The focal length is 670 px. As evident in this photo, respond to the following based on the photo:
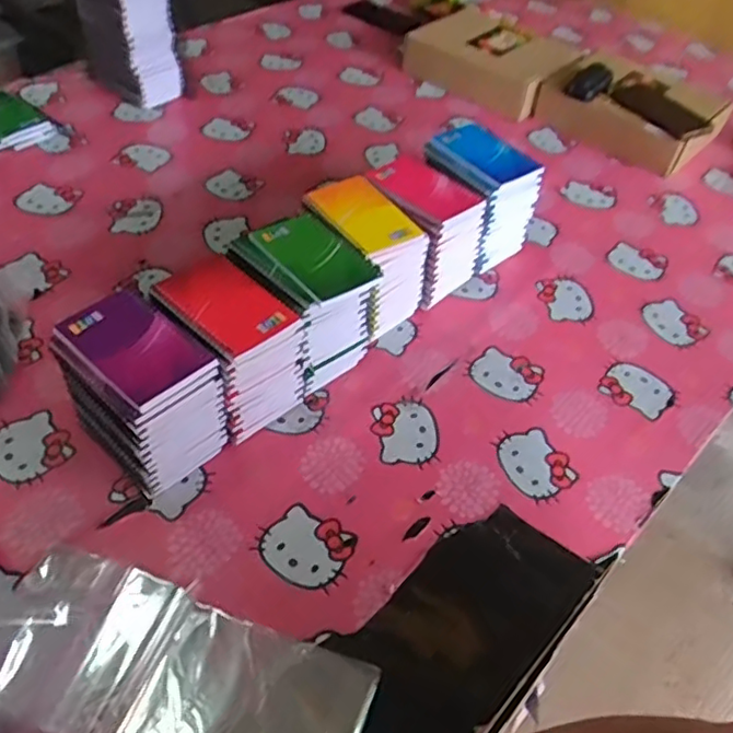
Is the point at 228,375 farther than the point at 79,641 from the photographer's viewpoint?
Yes

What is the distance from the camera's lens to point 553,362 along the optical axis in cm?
82.0

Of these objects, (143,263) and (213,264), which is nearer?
(213,264)

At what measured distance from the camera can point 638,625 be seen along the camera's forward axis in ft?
4.88

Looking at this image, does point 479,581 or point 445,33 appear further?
point 445,33

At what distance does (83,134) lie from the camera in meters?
1.10

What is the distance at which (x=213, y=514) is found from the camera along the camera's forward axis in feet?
2.12

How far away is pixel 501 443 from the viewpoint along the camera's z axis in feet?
2.43

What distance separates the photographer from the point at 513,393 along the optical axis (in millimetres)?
791

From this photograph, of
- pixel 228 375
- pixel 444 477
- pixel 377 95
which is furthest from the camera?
pixel 377 95

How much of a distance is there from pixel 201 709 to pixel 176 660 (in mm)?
44

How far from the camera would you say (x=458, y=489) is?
0.69 metres

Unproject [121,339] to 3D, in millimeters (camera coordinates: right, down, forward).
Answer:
(-225, -25, 620)

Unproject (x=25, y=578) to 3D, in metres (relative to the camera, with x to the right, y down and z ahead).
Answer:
(-0.297, 0.184, 0.587)

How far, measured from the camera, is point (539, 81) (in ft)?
3.97

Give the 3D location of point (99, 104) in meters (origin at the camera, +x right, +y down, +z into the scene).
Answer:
(-0.466, -0.457, 1.174)

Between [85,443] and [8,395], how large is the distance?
0.352 feet

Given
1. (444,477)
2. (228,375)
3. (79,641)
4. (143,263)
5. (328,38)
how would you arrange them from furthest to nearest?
(328,38) > (143,263) > (444,477) > (228,375) > (79,641)

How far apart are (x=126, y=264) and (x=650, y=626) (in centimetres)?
133.0

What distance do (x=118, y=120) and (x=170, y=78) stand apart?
0.12 meters

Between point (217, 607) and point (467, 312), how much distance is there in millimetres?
488

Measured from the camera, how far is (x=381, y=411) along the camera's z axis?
0.75 meters

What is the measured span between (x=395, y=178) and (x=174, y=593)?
0.55m
